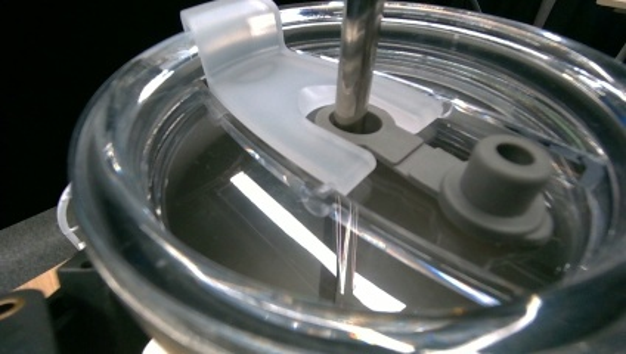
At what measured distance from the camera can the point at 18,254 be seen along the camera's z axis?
50.05 inches

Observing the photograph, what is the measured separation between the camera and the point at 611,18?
1.403 meters

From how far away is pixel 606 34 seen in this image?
1441mm
